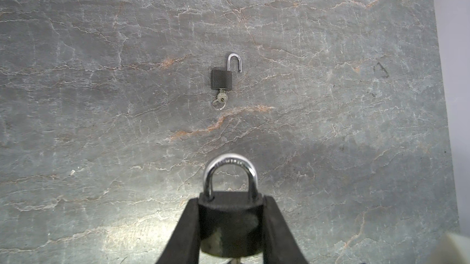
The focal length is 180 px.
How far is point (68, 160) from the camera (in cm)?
22.1
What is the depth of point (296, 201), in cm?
30.6
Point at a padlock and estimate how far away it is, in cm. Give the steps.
Position in the image: (229, 211)
Endpoints: (199, 206), (262, 204)
Apparent size = √((262 − 199)² + (206 − 204)²) = 63 px
Physical size ≈ 2.9 cm
Distance from the camera = focal length × physical size / apparent size = 180 × 2.9 / 63 = 8.3 cm
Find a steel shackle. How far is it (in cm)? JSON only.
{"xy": [235, 159], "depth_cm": 8.7}
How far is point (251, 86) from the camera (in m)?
0.31
